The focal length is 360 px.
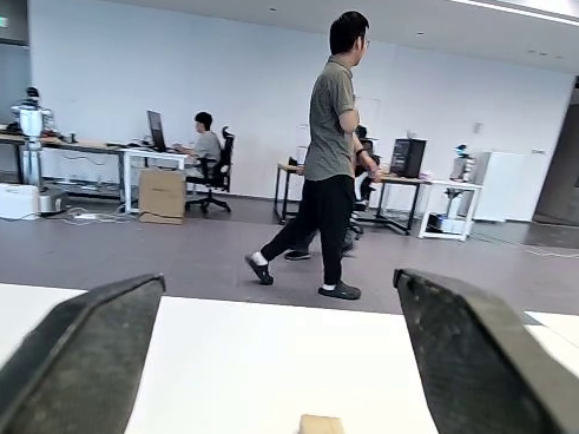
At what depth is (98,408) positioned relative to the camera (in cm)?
6.4

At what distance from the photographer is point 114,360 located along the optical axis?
7.1 cm

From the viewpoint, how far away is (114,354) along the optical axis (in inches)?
2.82

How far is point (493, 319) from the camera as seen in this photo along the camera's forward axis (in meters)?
0.06

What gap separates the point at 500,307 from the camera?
0.07m

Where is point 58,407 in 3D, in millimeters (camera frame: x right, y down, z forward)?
(-37, 30, 54)

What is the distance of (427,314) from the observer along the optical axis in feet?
0.26

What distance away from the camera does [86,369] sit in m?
0.06

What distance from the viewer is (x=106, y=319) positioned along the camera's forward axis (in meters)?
0.07

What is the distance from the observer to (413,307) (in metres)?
0.09
